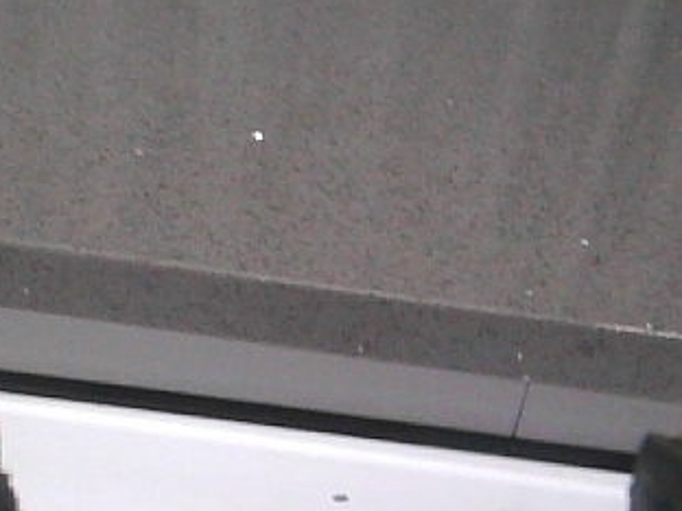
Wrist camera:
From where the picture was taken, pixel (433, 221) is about 58.7 centimetres away.
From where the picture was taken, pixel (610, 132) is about 72.2 centimetres away.
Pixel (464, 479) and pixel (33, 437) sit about 22.0 centimetres from each other.
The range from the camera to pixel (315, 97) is 71.0 centimetres.
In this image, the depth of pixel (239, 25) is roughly 80.7 centimetres.
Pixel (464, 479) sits 55.4 centimetres from the camera.
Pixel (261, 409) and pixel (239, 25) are 34.7 centimetres apart.
